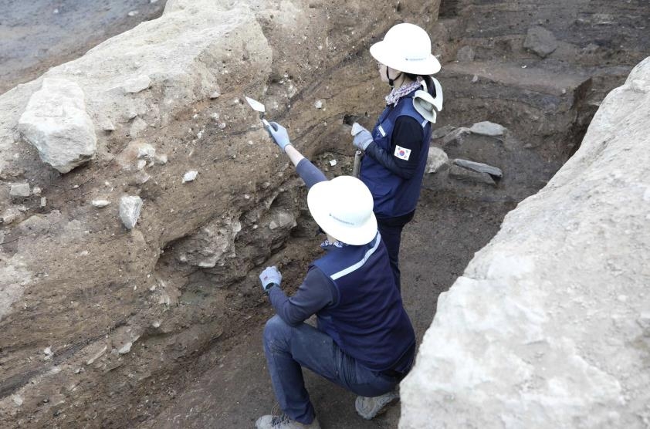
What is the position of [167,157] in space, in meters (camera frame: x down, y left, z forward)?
(-0.30, 0.81, 3.00)

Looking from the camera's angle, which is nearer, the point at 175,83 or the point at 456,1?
the point at 175,83

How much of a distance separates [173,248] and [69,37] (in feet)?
10.3

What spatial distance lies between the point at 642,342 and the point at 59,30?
549 centimetres

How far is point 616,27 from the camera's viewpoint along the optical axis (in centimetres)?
504

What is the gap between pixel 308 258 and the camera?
403cm

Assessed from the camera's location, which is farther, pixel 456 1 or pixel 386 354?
pixel 456 1

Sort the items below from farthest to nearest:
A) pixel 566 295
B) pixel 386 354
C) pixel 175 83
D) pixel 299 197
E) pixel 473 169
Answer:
1. pixel 473 169
2. pixel 299 197
3. pixel 175 83
4. pixel 386 354
5. pixel 566 295

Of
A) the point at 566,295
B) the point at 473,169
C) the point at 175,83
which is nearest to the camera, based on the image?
the point at 566,295

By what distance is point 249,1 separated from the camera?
3590 millimetres

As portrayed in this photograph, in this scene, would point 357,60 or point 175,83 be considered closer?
point 175,83

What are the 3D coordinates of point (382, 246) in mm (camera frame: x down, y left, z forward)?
(139, -249, 2527)

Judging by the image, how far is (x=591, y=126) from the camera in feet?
9.07

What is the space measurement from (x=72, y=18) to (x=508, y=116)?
4159 mm

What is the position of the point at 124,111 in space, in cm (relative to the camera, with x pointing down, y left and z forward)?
(-51, 99, 288)

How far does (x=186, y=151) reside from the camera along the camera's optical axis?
3088 mm

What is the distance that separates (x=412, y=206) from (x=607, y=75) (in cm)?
292

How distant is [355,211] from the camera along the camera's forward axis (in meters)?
2.31

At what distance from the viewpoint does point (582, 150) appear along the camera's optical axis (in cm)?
260

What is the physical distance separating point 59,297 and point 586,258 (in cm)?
227

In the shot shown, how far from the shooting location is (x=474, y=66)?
5.30 m

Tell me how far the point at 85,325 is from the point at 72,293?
19cm

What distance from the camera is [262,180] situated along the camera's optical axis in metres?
3.49
